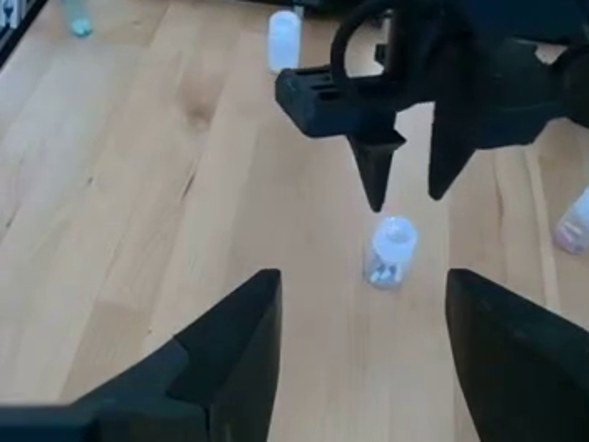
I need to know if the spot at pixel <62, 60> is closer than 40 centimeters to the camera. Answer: No
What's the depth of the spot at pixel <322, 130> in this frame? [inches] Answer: 11.2 inches
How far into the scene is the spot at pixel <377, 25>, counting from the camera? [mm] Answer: 649 millimeters
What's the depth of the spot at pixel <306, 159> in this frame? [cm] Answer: 52.3 centimeters
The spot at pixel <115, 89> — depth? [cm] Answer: 56.3 centimeters
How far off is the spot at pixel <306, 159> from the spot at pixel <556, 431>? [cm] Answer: 46.3 centimeters
